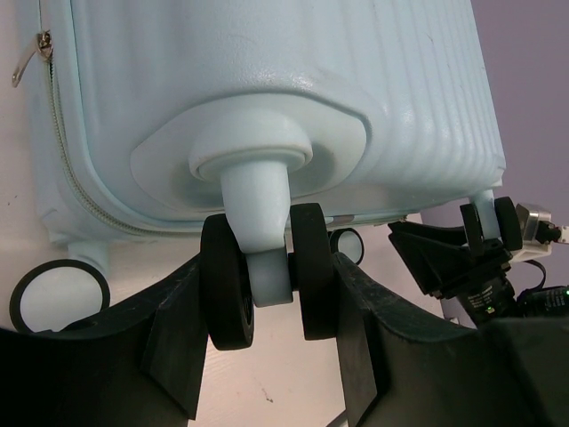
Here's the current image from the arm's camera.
> In this picture, how far from the camera is point (x=554, y=44)?
(1) 65.5 cm
(2) 17.5 cm
(3) 27.2 cm
(4) 42.2 cm
(1)
> quick q: point (x=192, y=143) under 5.4 cm from the cam?
(1) Yes
(2) No
(2)
> What's the depth to point (x=391, y=111)?
(1) 16.4 cm
(2) 33.4 cm
(3) 23.4 cm
(1)
> What's the depth of point (x=129, y=394) in this frame?
(1) 15.1 cm
(2) 6.8 cm
(3) 10.1 cm
(2)
> checking depth order, point (x=154, y=315) or point (x=135, y=257) nearer the camera?
(1) point (x=154, y=315)
(2) point (x=135, y=257)
(1)
> distance from camera to point (x=217, y=310)?
(1) 8.4 cm
(2) 6.0 cm
(3) 11.8 cm
(3)
> Quick check: how far is point (x=135, y=257) from point (x=129, y=394)?
(1) 121.3 cm
(2) 26.6 cm
(3) 56.8 cm
(4) 12.4 cm
(2)
> What distance is there between point (x=217, y=310) and point (x=391, y=111)?
(1) 11.9 cm
(2) 8.4 cm
(1)
